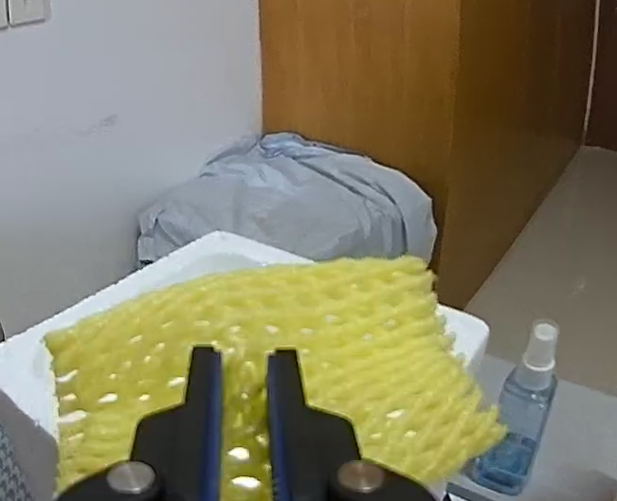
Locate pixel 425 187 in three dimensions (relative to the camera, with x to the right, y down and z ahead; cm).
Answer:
(29.9, -15.9, 146.2)

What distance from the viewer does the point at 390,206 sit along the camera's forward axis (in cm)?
135.4

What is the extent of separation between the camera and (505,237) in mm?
2115

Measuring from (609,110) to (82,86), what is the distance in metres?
3.262

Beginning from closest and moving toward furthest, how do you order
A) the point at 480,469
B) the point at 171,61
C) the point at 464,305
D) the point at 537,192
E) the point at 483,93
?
the point at 480,469
the point at 171,61
the point at 483,93
the point at 464,305
the point at 537,192

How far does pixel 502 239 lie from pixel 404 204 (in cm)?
87.8

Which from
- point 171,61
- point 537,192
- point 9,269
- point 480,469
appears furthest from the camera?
point 537,192

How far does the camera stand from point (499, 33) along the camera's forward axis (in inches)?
59.27

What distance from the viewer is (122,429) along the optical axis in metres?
0.127

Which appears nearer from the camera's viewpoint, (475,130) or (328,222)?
(328,222)

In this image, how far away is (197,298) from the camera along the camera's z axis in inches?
6.05

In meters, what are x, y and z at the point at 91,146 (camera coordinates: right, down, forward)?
(-0.478, -0.229, 1.209)

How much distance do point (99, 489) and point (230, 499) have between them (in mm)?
55

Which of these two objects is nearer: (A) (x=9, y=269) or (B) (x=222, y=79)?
(A) (x=9, y=269)

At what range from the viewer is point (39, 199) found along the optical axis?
113.6 cm

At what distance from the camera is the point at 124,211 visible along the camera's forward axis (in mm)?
1343

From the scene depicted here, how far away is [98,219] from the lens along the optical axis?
4.212ft

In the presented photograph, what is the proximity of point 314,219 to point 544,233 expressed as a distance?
1.469 m

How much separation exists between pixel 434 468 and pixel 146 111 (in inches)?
51.38

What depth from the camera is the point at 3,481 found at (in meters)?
0.355

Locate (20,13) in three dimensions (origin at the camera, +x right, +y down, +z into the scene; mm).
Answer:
(-554, -461, 963)

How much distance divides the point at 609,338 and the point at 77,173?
165.7 cm

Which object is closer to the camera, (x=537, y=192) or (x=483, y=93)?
(x=483, y=93)
